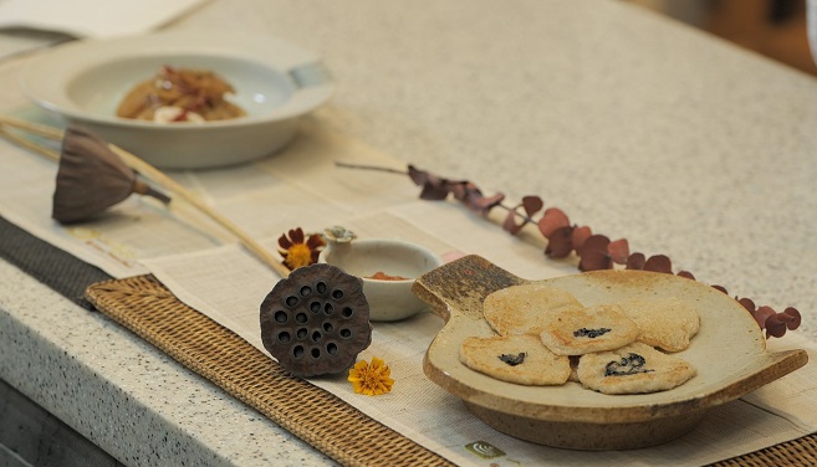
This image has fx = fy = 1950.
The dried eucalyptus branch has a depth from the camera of one hundred fifty-one centimetres.
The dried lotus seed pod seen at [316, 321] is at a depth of one hundred twenty-nine centimetres.
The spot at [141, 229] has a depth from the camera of one hundred fifty-six centimetres.
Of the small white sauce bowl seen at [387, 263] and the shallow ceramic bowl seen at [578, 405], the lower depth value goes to the shallow ceramic bowl.
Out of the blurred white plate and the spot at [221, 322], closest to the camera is the spot at [221, 322].
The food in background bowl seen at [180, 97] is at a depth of one hundred seventy-one centimetres.
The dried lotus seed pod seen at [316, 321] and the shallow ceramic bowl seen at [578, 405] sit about twenty centimetres from each other.
